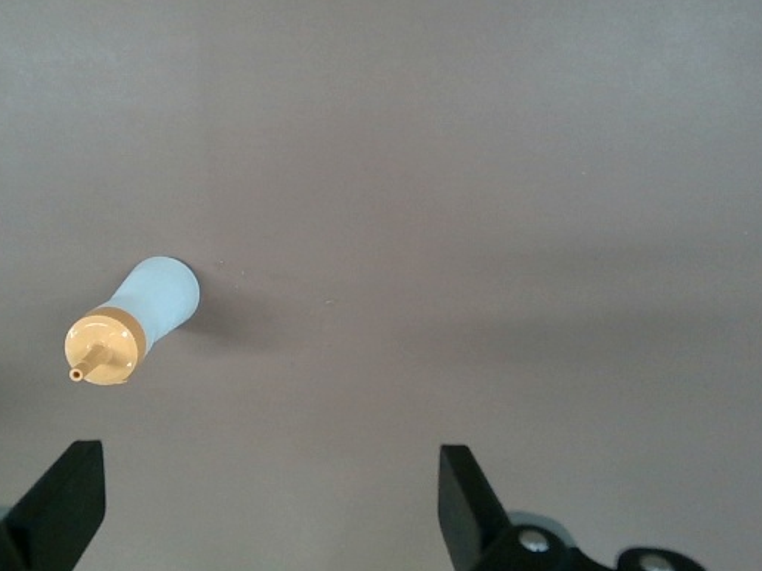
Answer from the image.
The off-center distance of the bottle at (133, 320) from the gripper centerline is 12 centimetres to the left.
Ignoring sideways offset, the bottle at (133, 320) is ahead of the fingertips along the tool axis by 25 centimetres.
